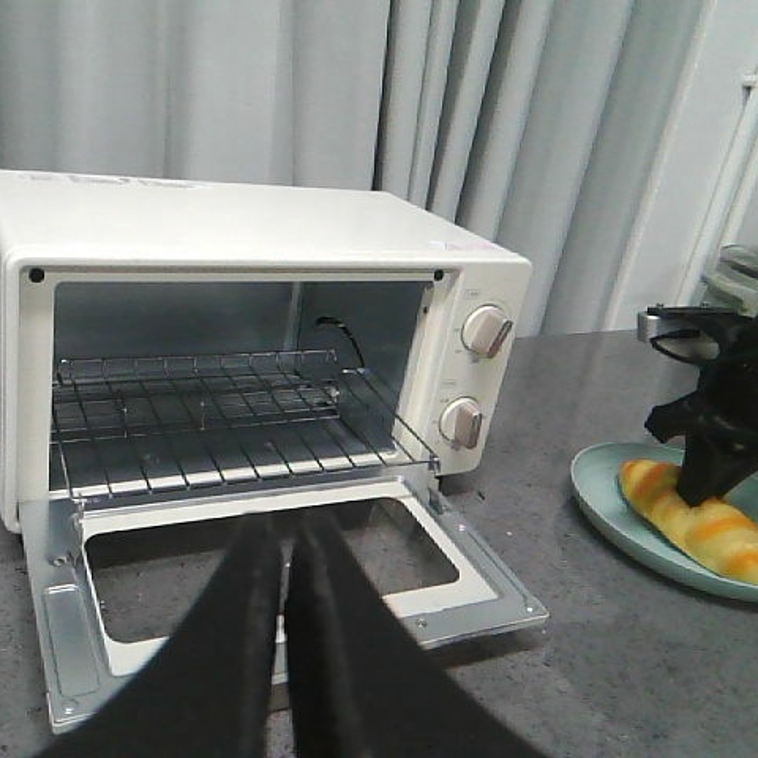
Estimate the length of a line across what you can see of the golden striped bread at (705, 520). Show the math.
Real span ≈ 4.8 cm
Edges: (684, 550), (721, 499)
Span in pixels = √((721 − 684)² + (550 − 499)²) = 63 px
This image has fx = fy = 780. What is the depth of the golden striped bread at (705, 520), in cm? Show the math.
Depth = focal length × real span / span in pixels = 780 × 4.8 / 63 = 59.4 cm
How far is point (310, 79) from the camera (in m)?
0.756
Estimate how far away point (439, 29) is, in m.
0.785
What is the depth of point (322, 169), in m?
0.799
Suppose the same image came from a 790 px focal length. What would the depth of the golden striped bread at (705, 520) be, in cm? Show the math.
Depth = focal length × real span / span in pixels = 790 × 4.8 / 63 = 60.2 cm
